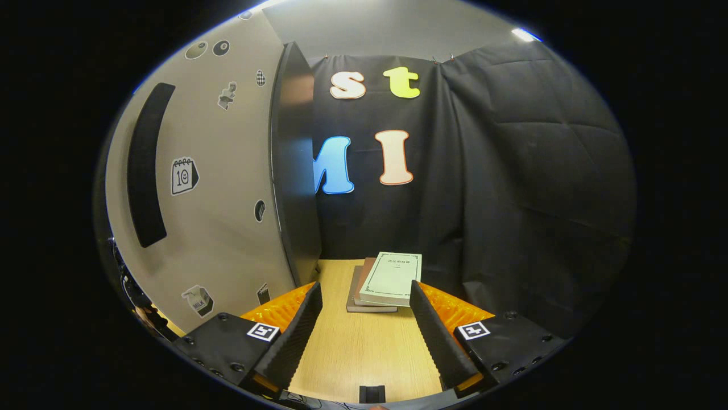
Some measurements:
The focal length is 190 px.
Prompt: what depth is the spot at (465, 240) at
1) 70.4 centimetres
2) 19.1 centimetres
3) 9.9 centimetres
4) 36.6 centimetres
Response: 1

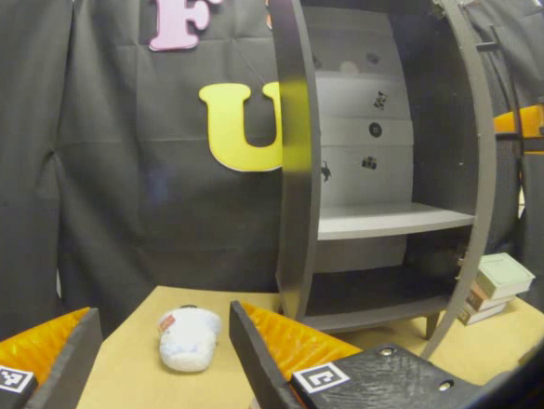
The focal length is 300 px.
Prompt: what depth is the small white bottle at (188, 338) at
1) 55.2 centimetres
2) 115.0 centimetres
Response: 1

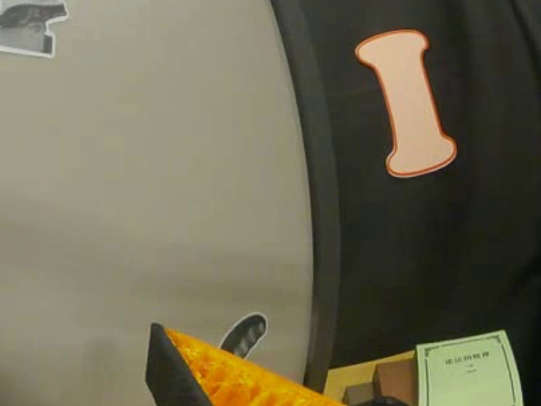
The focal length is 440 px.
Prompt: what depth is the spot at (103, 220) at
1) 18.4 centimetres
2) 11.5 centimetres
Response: 1

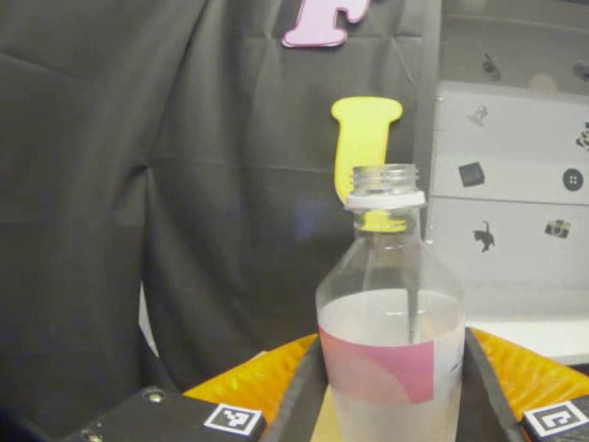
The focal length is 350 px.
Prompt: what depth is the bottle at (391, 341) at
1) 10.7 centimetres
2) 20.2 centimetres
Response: 1

